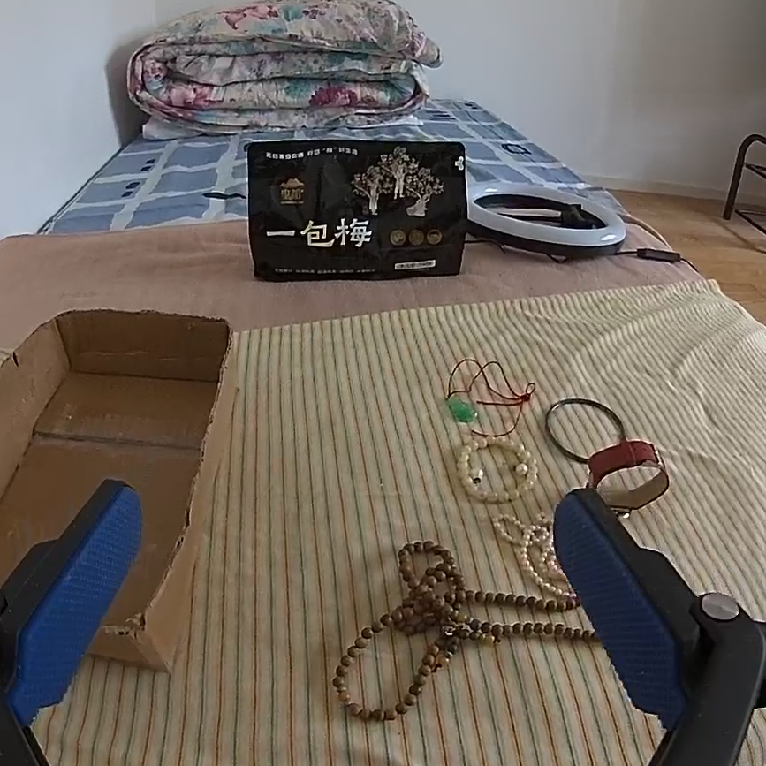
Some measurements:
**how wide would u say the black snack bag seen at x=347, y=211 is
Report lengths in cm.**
15 cm.

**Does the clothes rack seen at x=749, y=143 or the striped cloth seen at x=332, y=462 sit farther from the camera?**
The clothes rack.

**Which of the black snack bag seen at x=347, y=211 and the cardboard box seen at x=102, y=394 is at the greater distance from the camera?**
The black snack bag.

